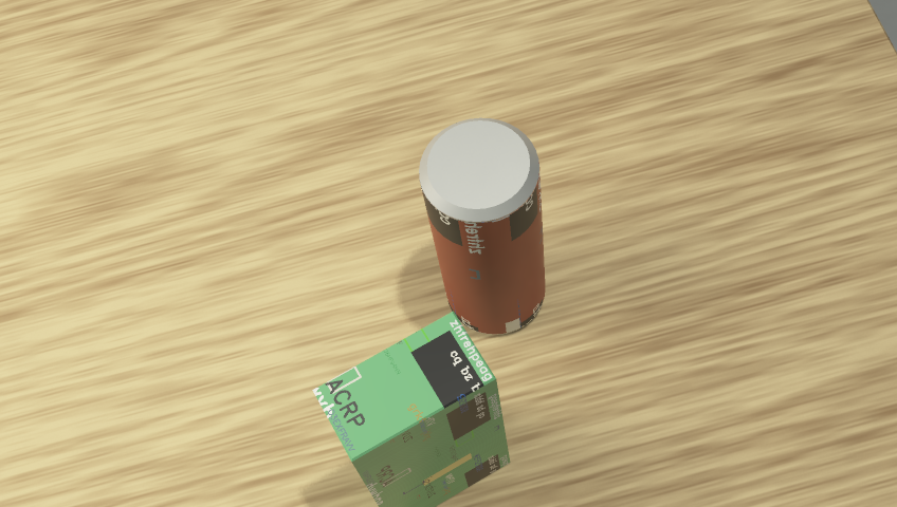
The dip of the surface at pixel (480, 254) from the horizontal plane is 90°.
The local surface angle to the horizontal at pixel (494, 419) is 90°.
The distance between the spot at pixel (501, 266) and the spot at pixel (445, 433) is 3.4 inches.
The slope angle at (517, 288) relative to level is 90°.
